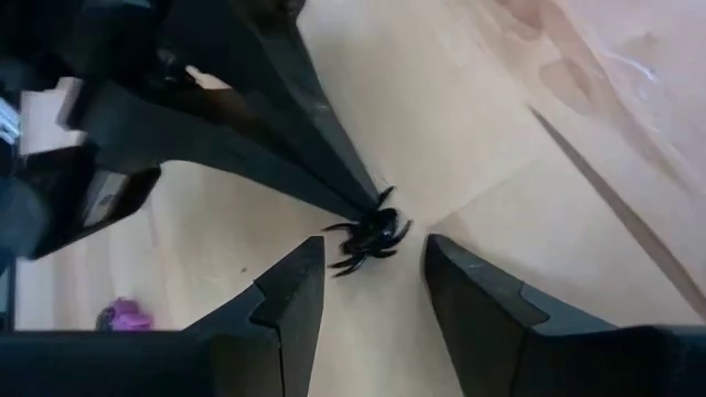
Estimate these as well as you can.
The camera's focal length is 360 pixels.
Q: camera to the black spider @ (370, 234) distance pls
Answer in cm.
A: Roughly 12 centimetres from the viewpoint.
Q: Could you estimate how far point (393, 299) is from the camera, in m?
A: Estimated at 0.11 metres.
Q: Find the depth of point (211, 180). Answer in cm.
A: 18 centimetres, roughly.
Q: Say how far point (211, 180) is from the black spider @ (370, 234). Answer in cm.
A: Close to 10 centimetres.
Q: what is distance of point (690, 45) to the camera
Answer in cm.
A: The camera is 9 centimetres from point (690, 45).
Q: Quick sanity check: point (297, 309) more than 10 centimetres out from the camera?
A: No.
